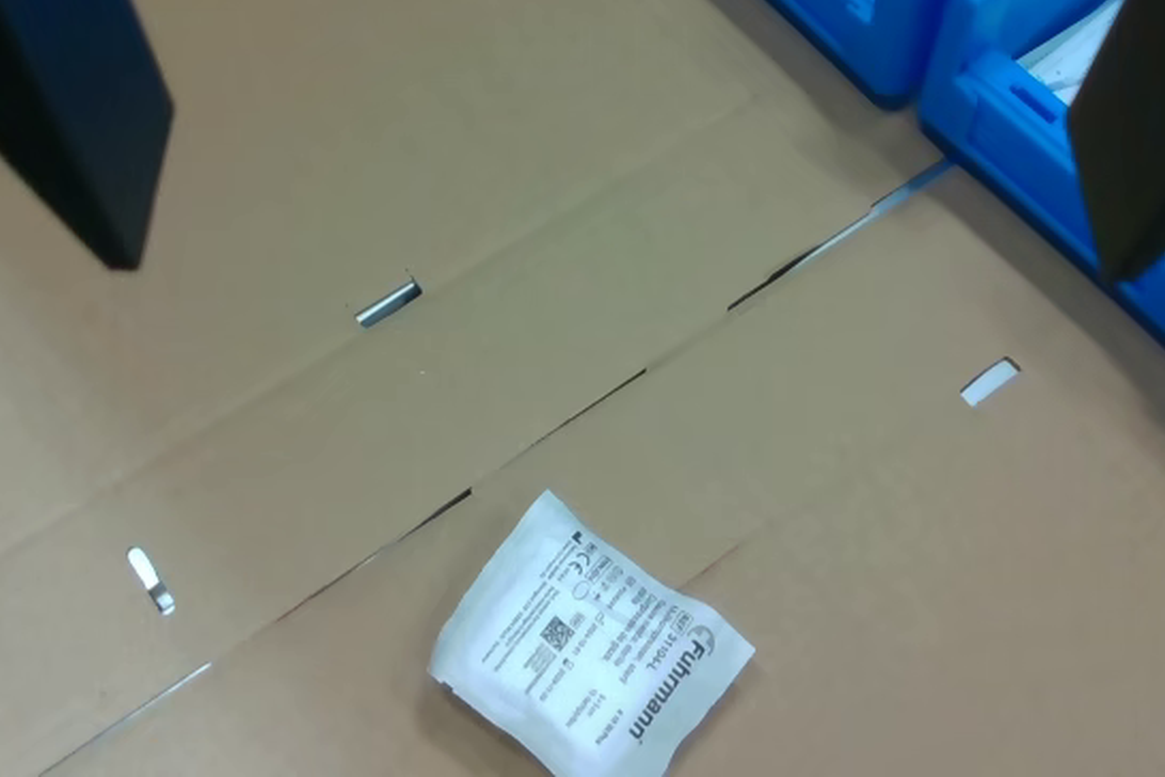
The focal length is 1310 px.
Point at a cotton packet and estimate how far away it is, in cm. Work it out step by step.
Pixel: (592, 637)
Edge pixels: (480, 574), (690, 735)
Apparent size = √((690 − 480)² + (735 − 574)²) = 265 px
Real size ≈ 8.1 cm
Distance = focal length × real size ÷ apparent size = 1310 × 8.1 ÷ 265 = 40.0 cm
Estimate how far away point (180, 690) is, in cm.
42.9
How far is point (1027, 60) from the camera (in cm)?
56.2
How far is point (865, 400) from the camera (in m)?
0.496
